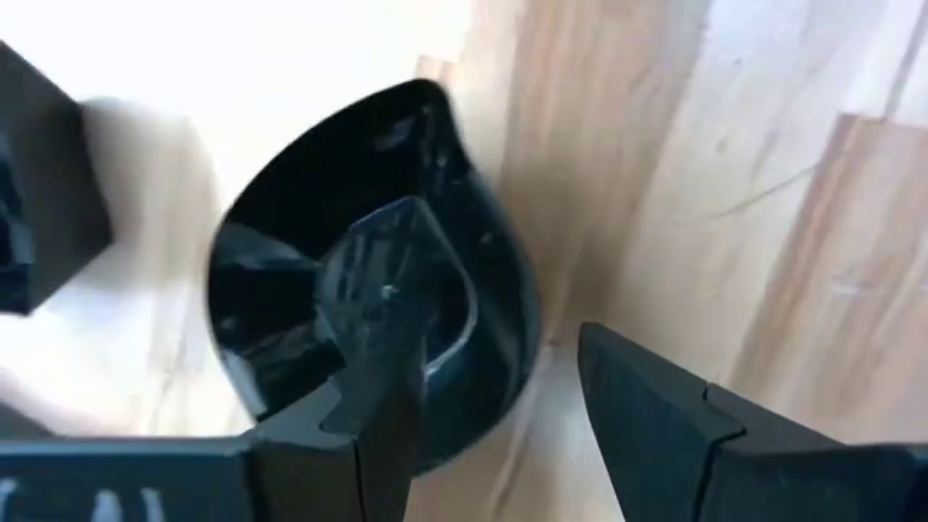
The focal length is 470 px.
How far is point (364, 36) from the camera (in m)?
0.147
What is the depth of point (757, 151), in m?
0.120
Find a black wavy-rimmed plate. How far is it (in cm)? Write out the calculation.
Location: (369, 267)
Edges: (226, 368), (510, 228)
Size in the image = √((510 - 226)² + (368 - 228)²) = 317 px
True size ≈ 7.5 cm
Depth = focal length · true size / size in the image = 470 · 7.5 / 317 = 11.1 cm
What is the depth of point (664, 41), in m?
0.122
